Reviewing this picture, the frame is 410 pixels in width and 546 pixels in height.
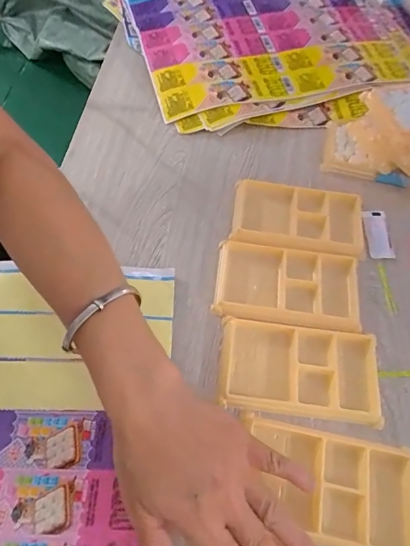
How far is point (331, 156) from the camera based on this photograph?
1.509 feet

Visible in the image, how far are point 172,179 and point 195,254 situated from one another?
0.325ft

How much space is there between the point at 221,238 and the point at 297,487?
0.228 meters

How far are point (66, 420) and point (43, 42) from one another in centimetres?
163.4

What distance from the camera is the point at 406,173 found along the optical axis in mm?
442

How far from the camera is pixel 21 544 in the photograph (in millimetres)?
263

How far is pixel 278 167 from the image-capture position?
1.524 ft

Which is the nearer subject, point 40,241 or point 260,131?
point 40,241

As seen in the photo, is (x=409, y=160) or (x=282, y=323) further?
(x=409, y=160)

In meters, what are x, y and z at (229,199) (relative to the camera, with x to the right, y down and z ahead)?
(0.027, -0.080, 0.422)

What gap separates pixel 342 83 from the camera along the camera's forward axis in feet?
1.710

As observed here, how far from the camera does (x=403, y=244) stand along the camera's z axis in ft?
1.355

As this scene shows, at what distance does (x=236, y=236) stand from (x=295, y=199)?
0.084 meters

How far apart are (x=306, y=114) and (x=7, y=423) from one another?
0.463 m

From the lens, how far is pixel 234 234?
15.45 inches

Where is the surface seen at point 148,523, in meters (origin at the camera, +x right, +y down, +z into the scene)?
(-0.035, 0.156, 0.244)

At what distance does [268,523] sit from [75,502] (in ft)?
0.440

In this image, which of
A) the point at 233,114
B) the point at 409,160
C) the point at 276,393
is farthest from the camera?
the point at 233,114

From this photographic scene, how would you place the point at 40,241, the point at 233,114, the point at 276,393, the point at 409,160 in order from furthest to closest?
the point at 233,114 > the point at 409,160 > the point at 276,393 > the point at 40,241

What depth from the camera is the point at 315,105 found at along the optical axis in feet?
1.651

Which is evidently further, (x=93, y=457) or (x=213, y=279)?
(x=213, y=279)

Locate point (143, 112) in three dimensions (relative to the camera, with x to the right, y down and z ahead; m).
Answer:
(-0.076, -0.200, 0.488)

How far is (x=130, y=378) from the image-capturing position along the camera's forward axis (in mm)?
249
